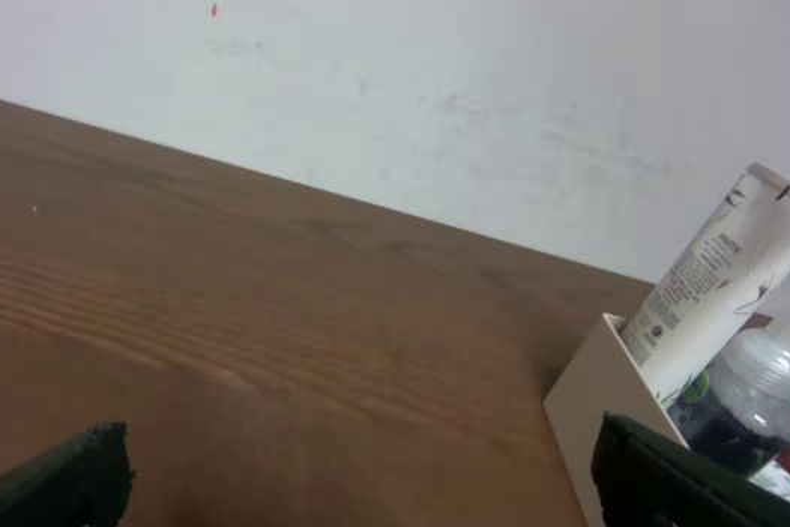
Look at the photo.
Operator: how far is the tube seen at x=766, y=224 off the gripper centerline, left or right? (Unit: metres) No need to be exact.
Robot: 0.23 metres right
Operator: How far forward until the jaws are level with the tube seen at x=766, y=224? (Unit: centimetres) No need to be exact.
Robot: 18 centimetres
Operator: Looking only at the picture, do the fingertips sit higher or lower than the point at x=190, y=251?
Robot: lower
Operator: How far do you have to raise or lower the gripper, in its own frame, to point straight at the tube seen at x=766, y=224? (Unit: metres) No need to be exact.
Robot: 0.02 metres down
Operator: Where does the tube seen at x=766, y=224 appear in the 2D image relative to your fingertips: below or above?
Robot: above
